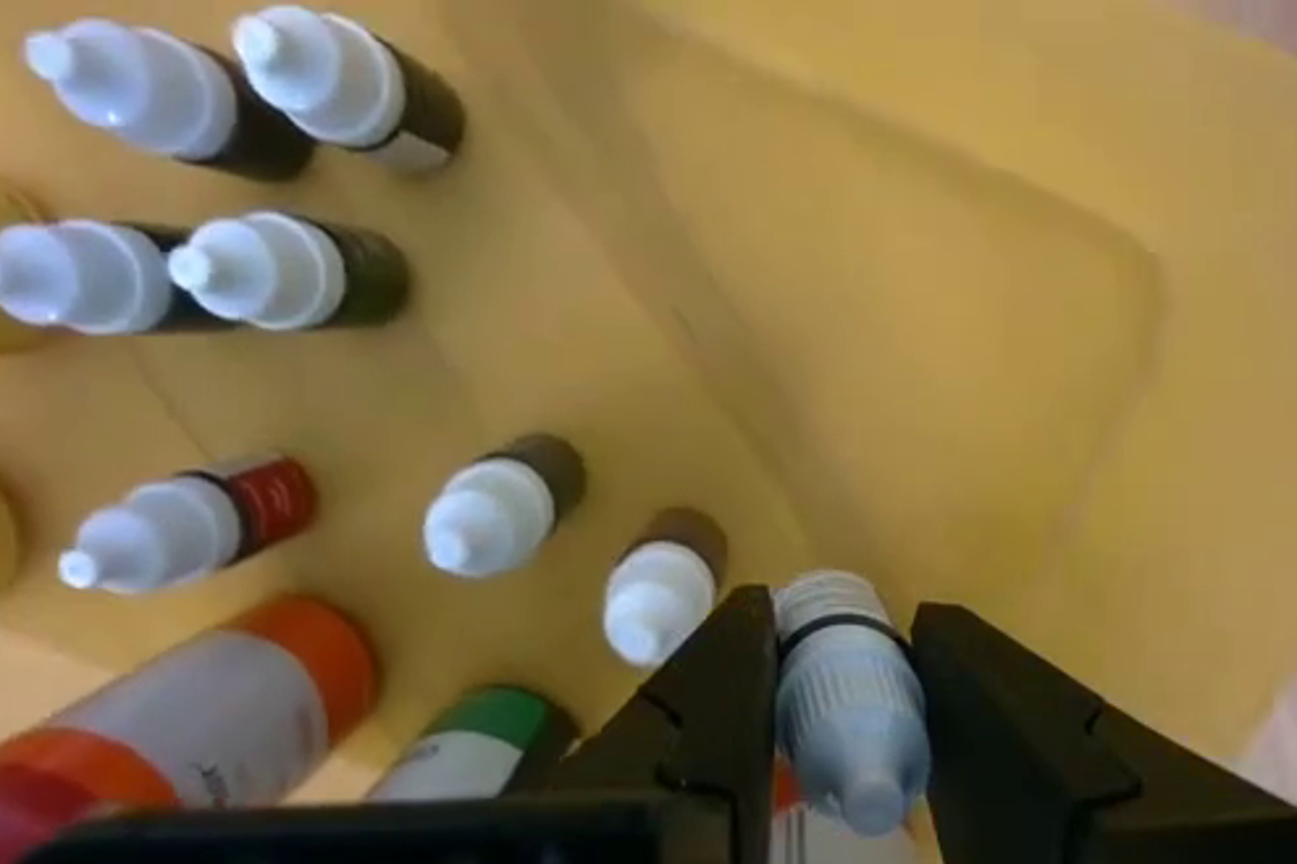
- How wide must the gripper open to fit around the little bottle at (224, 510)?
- 17 mm
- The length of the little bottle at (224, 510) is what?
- 46 mm
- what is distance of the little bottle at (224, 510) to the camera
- 147 mm
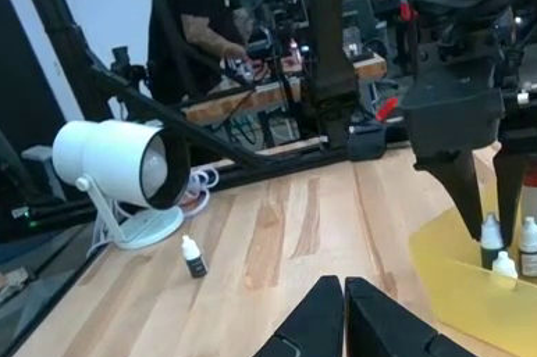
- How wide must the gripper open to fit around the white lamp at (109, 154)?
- 117 mm
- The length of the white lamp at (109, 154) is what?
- 185 mm
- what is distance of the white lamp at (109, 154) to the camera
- 553 mm
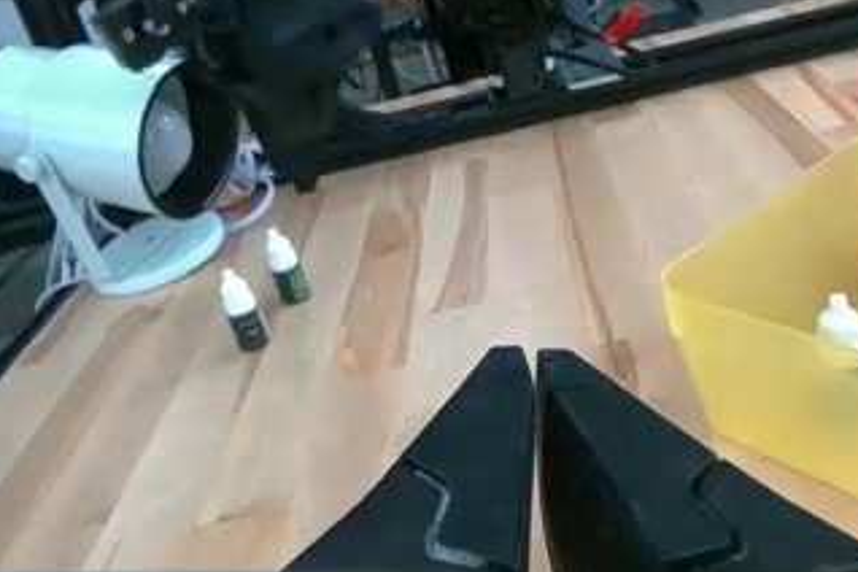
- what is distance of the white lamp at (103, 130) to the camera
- 545 mm
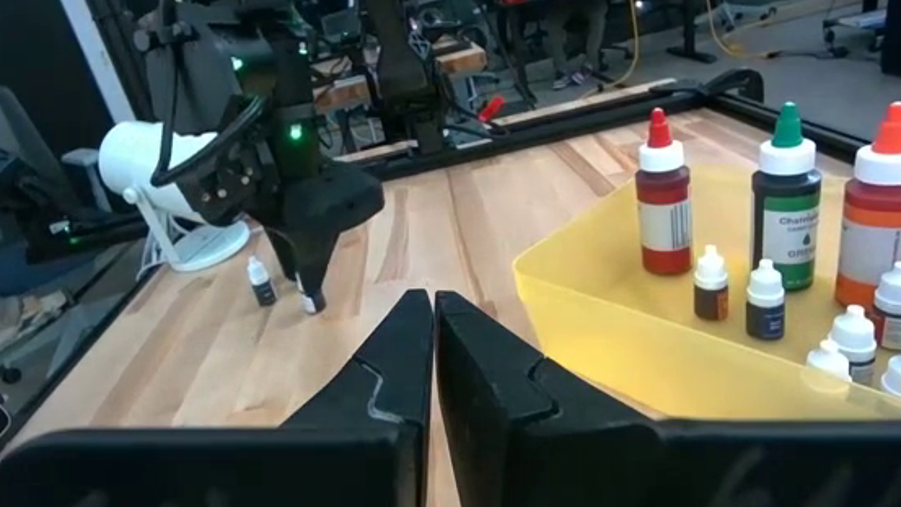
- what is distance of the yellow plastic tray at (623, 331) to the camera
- 272 mm
